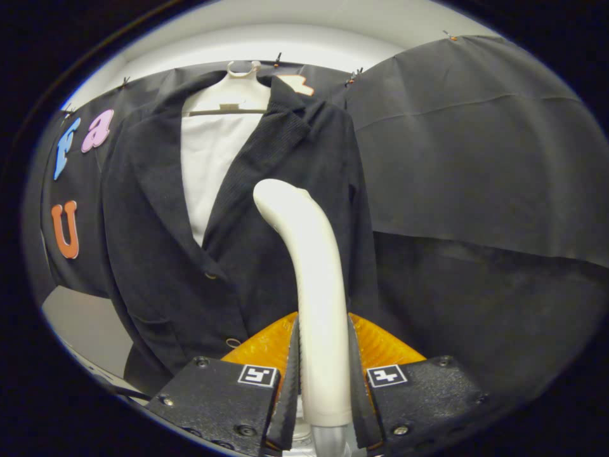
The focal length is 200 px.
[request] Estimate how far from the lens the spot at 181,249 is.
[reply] Around 20.6 centimetres
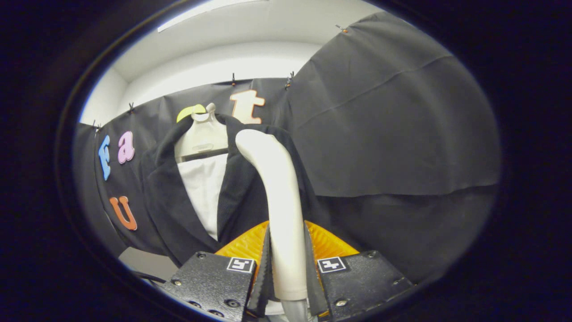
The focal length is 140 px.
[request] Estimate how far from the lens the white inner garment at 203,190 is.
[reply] Around 25.1 centimetres
